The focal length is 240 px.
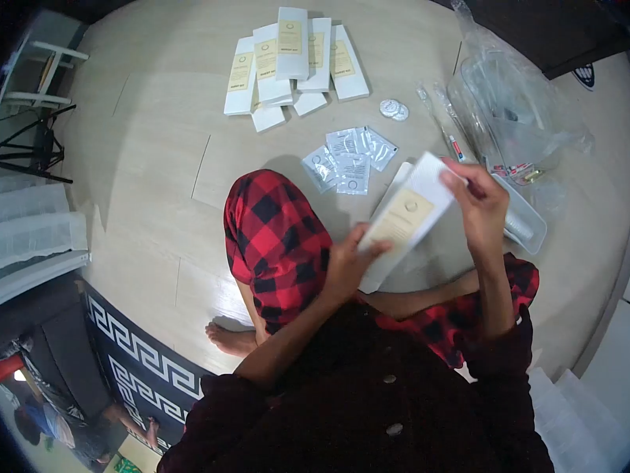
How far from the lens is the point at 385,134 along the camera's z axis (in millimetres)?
431

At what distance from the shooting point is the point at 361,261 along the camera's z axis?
0.309 m

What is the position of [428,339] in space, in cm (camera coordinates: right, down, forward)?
(21.1, 19.3, 38.8)

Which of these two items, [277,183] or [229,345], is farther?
[229,345]

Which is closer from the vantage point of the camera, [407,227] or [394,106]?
[407,227]

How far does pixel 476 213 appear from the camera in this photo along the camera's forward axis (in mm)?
214

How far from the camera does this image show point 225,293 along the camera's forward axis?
53.6cm

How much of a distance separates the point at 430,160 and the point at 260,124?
34.2cm

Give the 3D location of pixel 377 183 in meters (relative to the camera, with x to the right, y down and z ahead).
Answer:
(0.121, -0.103, 0.452)

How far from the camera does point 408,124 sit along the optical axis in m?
0.426

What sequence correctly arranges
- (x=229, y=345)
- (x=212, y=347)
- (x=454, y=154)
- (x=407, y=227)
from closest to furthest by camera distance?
(x=407, y=227)
(x=454, y=154)
(x=229, y=345)
(x=212, y=347)

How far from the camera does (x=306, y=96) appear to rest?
41.7 cm

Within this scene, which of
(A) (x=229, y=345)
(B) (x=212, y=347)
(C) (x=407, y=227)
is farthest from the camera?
(B) (x=212, y=347)

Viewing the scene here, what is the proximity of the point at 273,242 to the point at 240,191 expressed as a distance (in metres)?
0.101

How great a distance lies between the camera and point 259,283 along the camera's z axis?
375 mm

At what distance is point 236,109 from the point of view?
0.420 metres

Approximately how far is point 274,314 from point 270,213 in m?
0.167

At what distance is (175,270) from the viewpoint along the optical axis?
1.788 ft

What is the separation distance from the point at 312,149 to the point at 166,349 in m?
0.721

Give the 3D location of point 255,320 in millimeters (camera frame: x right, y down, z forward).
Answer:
(-123, 171, 465)

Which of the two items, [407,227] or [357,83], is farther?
[357,83]

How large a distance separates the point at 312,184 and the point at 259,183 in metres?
0.119

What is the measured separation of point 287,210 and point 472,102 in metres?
0.405
